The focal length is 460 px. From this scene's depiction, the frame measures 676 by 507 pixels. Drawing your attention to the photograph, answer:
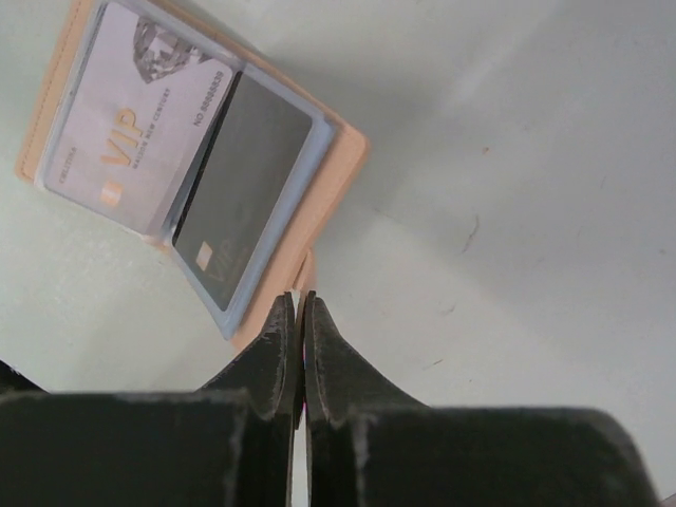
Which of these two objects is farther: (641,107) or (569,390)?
(569,390)

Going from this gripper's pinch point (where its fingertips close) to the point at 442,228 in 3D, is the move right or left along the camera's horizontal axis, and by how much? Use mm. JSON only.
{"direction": "right", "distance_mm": 62}

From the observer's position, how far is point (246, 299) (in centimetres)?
17.2

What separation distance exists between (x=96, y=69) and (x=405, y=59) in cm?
12.9

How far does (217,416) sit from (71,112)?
20.0 cm

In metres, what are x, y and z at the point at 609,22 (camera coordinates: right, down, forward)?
(0.110, -0.094, 0.192)

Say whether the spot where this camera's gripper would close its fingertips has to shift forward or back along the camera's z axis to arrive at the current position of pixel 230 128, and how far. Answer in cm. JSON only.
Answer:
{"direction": "forward", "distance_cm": 4.0}

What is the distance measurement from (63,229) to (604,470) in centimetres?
24.8

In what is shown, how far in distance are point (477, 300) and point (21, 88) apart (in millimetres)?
241

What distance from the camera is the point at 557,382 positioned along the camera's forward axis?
0.828 ft

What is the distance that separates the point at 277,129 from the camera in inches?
6.57

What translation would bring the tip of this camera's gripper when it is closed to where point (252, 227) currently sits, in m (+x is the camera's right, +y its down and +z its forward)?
(-0.020, -0.027, 0.022)

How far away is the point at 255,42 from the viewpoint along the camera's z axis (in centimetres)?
19.3

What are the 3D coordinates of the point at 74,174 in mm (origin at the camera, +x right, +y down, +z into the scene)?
(-119, -35, 196)

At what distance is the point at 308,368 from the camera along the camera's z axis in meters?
0.09

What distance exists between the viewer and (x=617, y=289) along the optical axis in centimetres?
23.4

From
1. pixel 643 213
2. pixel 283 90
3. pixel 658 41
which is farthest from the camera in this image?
pixel 643 213

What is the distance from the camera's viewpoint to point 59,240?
223 millimetres

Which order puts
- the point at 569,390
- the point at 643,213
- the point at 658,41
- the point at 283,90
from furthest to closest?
the point at 569,390 → the point at 643,213 → the point at 658,41 → the point at 283,90

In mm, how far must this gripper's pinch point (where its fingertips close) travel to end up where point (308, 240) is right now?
23

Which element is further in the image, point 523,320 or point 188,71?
point 523,320

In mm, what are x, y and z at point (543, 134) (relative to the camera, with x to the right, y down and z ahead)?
(90, -53, 207)

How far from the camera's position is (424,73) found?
7.79 inches

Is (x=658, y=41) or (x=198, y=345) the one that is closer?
(x=658, y=41)

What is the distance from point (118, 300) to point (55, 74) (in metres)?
0.11

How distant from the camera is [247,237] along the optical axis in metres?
0.17

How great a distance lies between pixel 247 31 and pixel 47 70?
9.4 cm
